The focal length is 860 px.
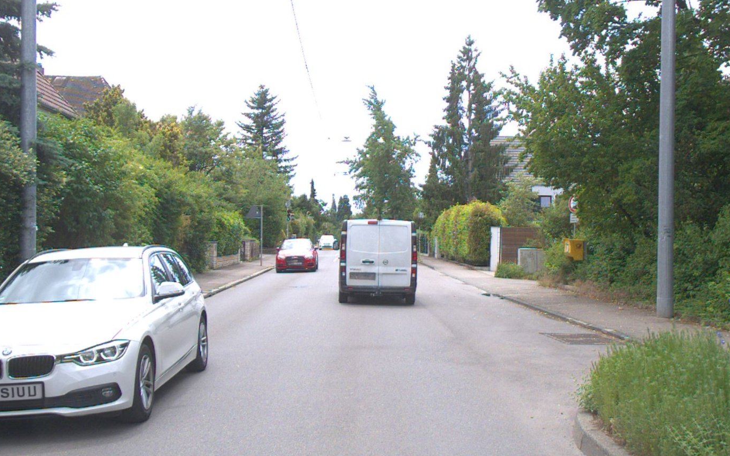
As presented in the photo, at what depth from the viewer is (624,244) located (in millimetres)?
20934

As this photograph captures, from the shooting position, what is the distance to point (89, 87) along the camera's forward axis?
184ft

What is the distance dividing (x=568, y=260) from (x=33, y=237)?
15700mm

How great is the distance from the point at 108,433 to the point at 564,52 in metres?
17.5

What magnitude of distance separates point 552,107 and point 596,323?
8.21m

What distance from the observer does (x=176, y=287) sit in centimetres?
883

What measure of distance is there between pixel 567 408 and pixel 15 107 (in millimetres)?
11414

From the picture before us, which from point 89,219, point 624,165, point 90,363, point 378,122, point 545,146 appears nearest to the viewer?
point 90,363

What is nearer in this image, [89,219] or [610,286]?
[89,219]

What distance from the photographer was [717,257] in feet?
52.8

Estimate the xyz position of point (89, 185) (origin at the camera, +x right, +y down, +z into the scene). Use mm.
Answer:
(-5810, -864, 18212)

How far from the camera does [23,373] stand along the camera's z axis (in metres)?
7.11

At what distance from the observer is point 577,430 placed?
266 inches

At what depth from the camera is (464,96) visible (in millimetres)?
65582

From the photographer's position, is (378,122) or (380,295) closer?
(380,295)

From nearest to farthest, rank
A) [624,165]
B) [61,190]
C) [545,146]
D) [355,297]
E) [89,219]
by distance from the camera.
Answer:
[61,190] → [89,219] → [355,297] → [624,165] → [545,146]

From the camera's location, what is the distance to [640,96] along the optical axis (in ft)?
73.5

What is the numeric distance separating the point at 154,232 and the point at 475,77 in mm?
46152

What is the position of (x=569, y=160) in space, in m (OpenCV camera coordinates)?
(5.29, -1.67, 22.14)

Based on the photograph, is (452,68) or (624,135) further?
(452,68)

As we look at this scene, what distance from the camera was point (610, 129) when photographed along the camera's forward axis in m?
21.6

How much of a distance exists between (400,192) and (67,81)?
75.1 ft

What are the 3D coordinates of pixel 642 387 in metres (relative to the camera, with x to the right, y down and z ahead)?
(1.91, 1.05, 5.88)
